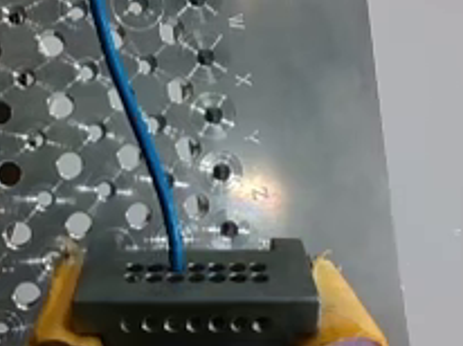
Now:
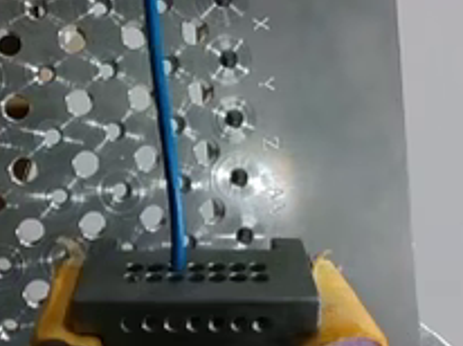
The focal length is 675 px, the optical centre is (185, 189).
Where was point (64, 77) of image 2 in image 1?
[43, 81]
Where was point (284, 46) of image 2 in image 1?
[259, 42]
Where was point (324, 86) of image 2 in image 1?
[301, 80]
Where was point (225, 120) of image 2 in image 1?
[205, 117]
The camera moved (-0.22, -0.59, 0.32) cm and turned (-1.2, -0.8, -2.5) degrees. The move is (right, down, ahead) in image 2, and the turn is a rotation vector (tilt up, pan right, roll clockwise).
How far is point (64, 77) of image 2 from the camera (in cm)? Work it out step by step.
Same point in image 1: (43, 81)
Lens distortion: small
Corrected for the turn = (43, 81) rotated by (1.2, 0.8, 2.5) degrees = (57, 61)
Shift in y = 61 − 77 = -16 px
Pixels from centre = 61 − 189 = -128 px
Depth = (focal length × move down − pixels from centre × move ahead) ÷ shift = (675 × (-0.59) − (-128) × 0.32) ÷ (-16) = (-398.25 − (-40.96)) ÷ (-16) = -357.29 ÷ (-16) = 22.3 cm
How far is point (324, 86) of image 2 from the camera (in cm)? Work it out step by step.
Same point in image 1: (301, 80)
Lens distortion: small
Corrected for the turn = (301, 80) rotated by (1.2, 0.8, 2.5) degrees = (316, 71)
Shift in y = 71 − 86 = -15 px
Pixels from centre = 71 − 189 = -118 px
Depth = (focal length × move down − pixels from centre × move ahead) ÷ shift = (675 × (-0.59) − (-118) × 0.32) ÷ (-15) = (-398.25 − (-37.76)) ÷ (-15) = -360.49 ÷ (-15) = 24.0 cm
